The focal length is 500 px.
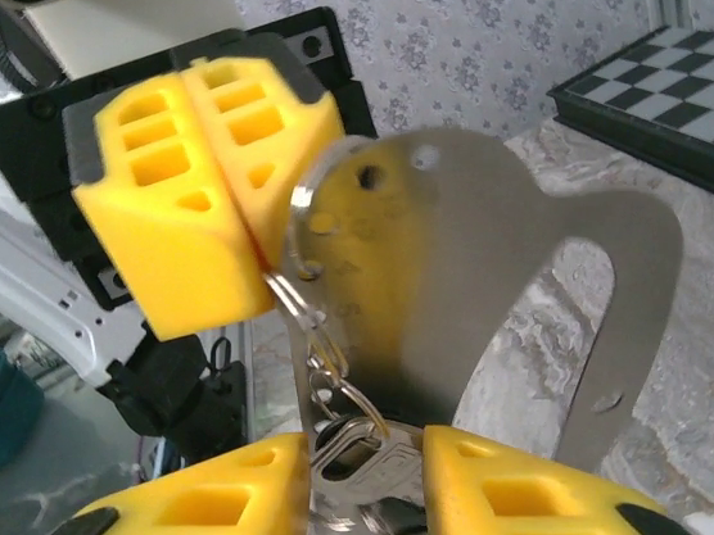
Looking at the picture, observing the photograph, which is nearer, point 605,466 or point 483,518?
point 483,518

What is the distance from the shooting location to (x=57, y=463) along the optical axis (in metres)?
0.634

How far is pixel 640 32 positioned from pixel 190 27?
80.7 cm

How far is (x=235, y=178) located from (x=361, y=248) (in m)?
0.024

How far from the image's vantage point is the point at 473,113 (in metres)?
0.740

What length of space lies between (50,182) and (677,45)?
2.368 ft

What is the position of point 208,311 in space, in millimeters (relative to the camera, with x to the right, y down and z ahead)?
(-26, 7, 87)

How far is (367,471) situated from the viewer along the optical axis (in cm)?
10.1

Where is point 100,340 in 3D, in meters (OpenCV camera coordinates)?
(-0.214, 0.061, 0.418)

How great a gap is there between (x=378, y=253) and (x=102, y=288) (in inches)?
4.24

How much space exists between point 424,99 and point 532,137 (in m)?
0.160

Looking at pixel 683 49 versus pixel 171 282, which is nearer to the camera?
pixel 171 282

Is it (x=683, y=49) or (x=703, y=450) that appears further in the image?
(x=683, y=49)

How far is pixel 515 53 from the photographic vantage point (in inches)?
27.94

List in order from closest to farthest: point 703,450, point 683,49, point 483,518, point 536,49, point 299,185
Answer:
point 483,518 → point 299,185 → point 703,450 → point 683,49 → point 536,49

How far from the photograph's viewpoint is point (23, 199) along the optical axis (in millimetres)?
129

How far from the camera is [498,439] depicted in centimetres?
38.3

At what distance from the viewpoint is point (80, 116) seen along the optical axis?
0.107 metres

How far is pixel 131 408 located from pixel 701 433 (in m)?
0.432

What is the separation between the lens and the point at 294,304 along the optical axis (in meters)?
0.080

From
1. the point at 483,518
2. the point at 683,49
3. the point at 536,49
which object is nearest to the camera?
the point at 483,518

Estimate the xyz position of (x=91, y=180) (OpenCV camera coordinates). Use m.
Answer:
(-0.047, -0.015, 0.088)

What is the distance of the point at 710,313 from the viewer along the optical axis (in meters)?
0.375
